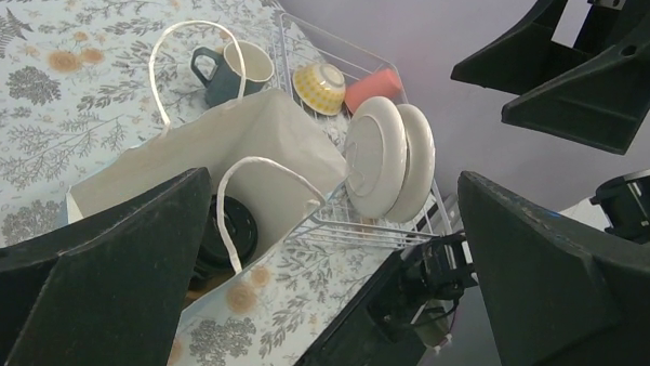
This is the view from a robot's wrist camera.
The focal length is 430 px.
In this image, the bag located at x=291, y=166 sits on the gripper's left.
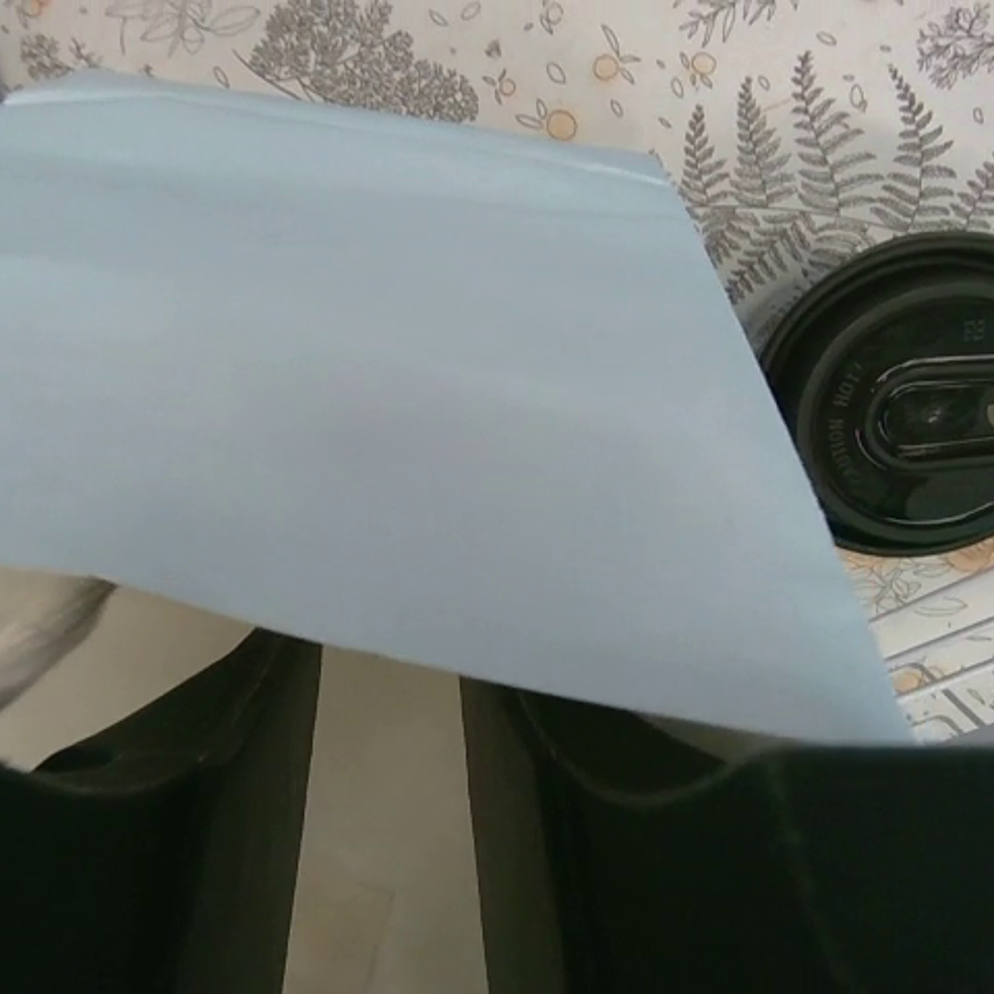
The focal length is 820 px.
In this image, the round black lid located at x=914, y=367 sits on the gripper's right.
